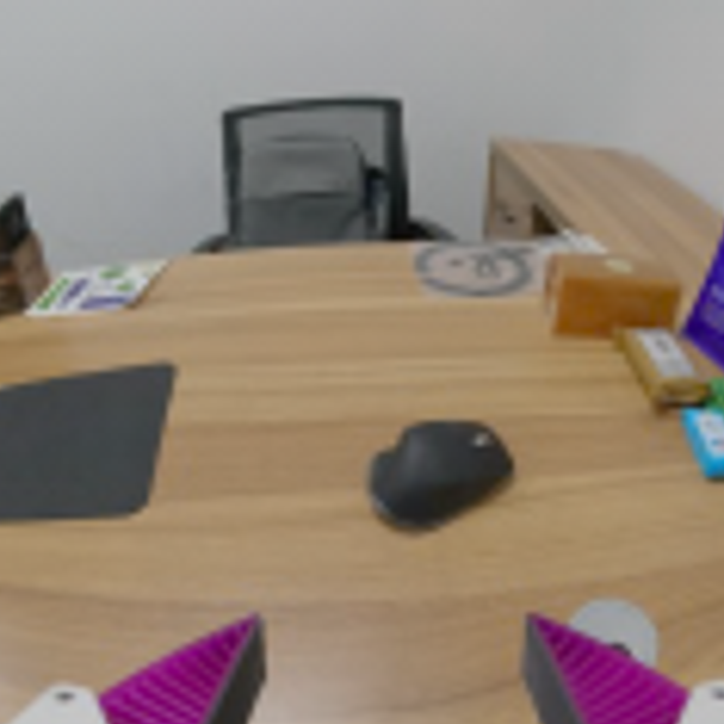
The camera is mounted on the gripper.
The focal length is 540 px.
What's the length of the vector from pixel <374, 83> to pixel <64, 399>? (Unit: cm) 152.8 cm
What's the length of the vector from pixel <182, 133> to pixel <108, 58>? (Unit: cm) 42.6 cm
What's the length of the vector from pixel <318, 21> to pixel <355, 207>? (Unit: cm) 88.6 cm
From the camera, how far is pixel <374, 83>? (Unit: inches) 65.0 in
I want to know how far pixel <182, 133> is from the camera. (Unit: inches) 67.4 in
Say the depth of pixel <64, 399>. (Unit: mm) 524 mm
